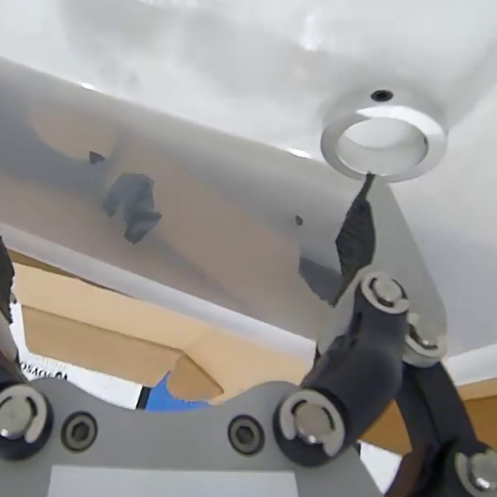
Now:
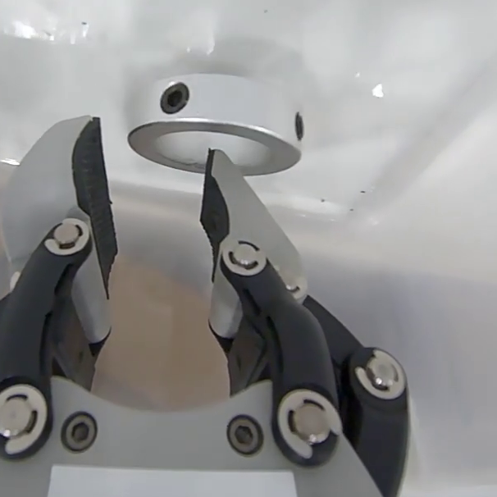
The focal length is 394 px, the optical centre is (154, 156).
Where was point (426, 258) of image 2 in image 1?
[456, 228]
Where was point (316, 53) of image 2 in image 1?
[367, 26]
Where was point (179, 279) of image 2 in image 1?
[238, 202]
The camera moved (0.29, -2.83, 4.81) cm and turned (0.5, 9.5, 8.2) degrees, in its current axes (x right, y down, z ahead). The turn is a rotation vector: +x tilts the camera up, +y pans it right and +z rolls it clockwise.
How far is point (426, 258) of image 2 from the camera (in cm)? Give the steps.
In image 1: (456, 228)
Lens distortion: too large to triangulate
Estimated depth ≈ 17.7 cm
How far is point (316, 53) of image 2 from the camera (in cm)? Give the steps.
In image 1: (367, 26)
Lens distortion: too large to triangulate
Estimated depth ≈ 10.8 cm
